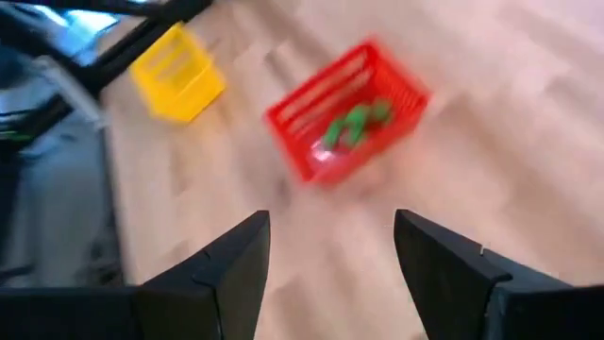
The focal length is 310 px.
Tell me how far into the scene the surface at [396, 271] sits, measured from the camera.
29.3 cm.
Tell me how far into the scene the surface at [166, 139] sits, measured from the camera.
49.7 cm.
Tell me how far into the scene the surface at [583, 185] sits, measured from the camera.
26.3 cm.
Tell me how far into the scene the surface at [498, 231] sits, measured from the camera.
27.4 cm.
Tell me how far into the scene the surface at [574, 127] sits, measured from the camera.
28.3 cm.
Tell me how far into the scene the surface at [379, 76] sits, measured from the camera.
35.8 cm.
